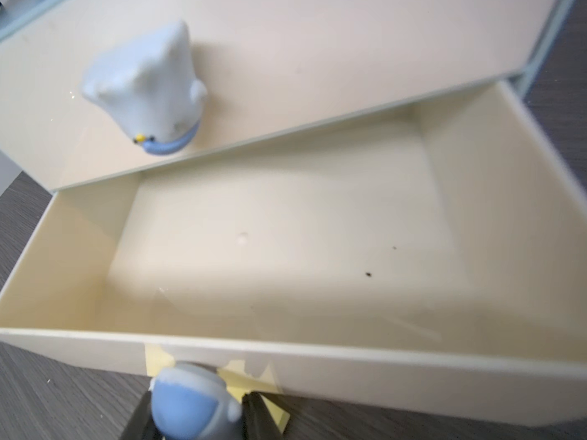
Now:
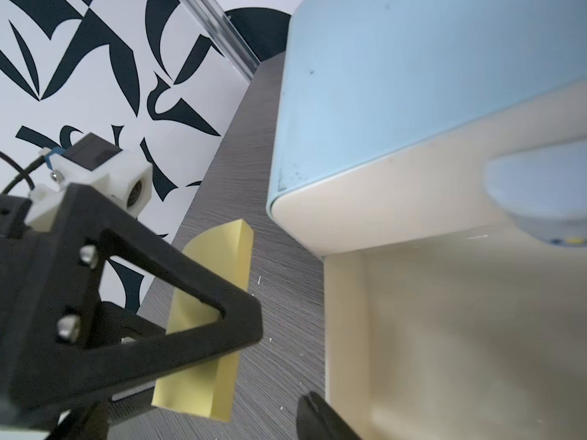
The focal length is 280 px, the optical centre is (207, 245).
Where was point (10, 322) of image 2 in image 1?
moved
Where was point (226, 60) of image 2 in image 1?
hidden
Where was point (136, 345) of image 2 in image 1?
moved
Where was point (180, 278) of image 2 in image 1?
moved
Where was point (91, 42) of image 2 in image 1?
out of view
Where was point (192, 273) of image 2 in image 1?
moved
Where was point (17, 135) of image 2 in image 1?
out of view
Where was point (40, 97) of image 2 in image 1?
out of view
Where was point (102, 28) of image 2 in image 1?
out of view
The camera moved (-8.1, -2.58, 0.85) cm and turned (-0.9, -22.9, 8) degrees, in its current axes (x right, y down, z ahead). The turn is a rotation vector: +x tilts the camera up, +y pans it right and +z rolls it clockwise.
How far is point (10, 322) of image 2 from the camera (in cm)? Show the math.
In image 1: it moved, so can't triangulate
Depth by eye ≈ 6.8 cm
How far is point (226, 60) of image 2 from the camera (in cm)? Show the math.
In image 1: hidden, so can't triangulate
Depth by eye ≈ 58.5 cm
